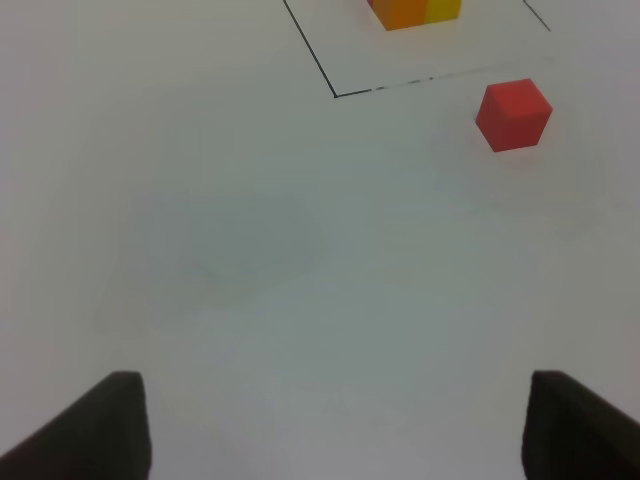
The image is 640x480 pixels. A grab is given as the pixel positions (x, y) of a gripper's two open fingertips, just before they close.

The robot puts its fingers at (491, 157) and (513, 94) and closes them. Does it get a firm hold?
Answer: Yes

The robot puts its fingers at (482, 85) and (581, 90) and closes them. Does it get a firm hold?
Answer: No

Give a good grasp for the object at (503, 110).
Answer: [[468, 116], [551, 134]]

